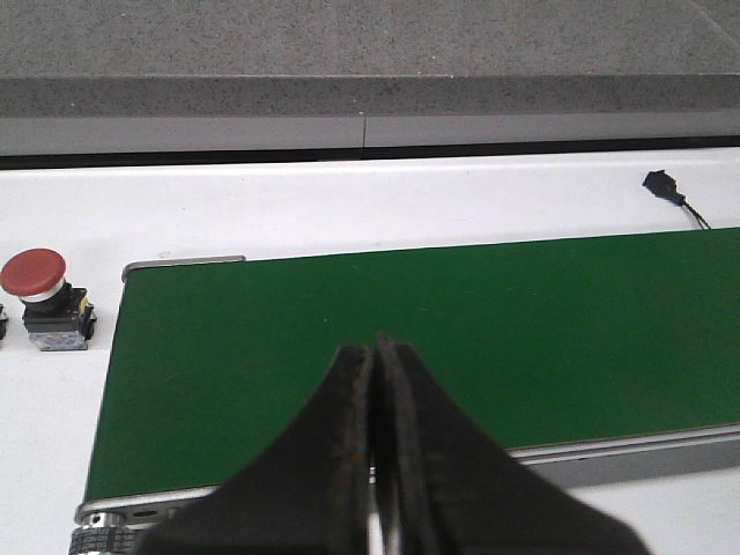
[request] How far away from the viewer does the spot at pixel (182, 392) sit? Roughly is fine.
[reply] 32 centimeters
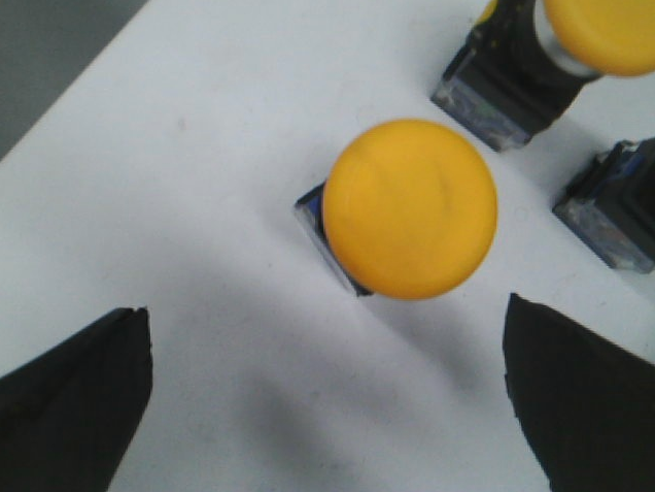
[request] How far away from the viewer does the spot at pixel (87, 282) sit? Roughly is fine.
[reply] 17 centimeters
